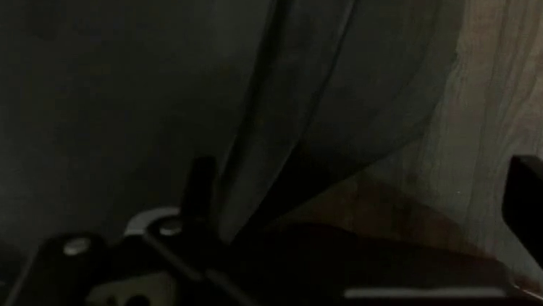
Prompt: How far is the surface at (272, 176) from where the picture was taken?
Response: about 0.22 meters

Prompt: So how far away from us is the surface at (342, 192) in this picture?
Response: about 0.91 meters

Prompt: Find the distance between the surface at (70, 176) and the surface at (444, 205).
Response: about 0.69 meters

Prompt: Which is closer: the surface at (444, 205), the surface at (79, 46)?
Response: the surface at (79, 46)

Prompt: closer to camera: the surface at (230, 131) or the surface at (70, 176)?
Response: the surface at (230, 131)

